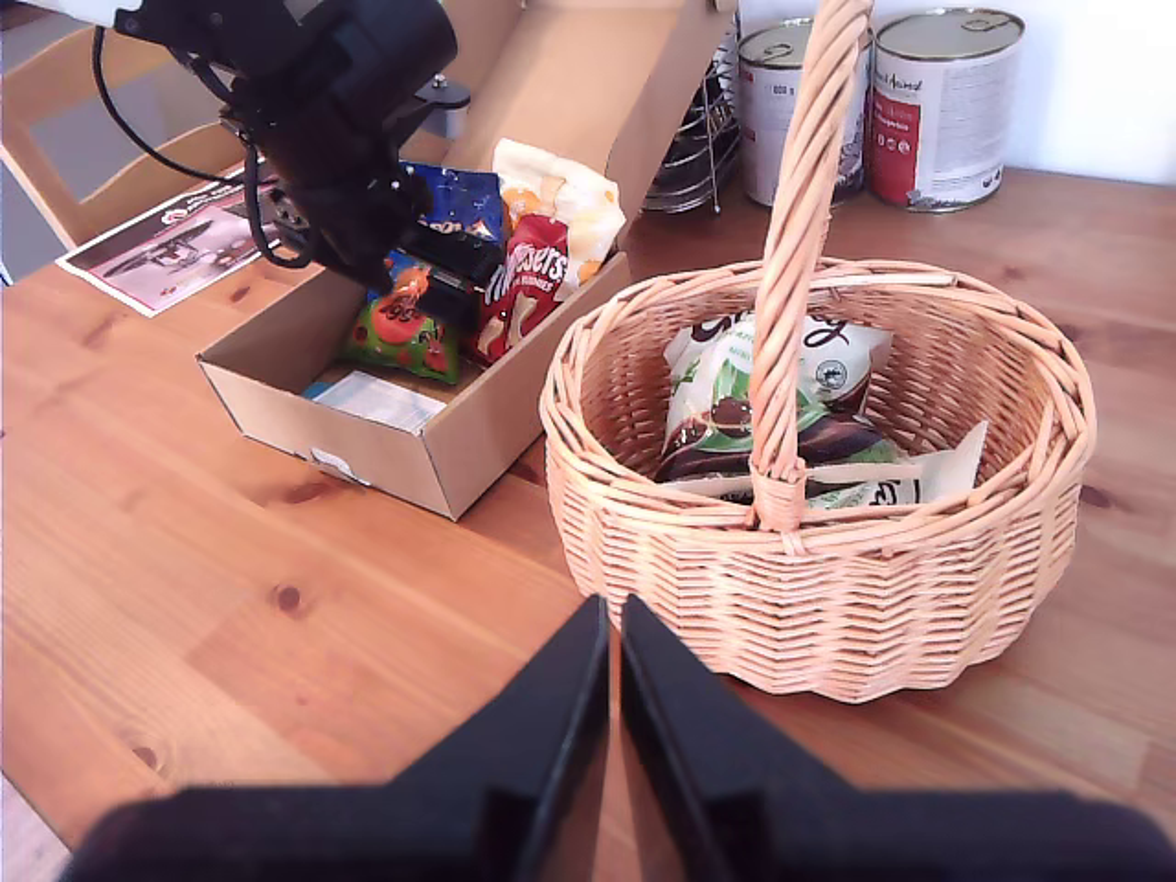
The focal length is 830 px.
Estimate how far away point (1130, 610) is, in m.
0.370
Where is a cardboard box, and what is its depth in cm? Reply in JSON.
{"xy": [590, 81], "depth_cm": 61.9}
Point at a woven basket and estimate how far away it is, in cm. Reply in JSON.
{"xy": [851, 605], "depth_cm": 29.9}
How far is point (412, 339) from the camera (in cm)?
57.0
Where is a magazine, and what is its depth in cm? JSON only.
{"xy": [180, 247], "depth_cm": 83.1}
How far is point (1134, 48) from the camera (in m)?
0.583
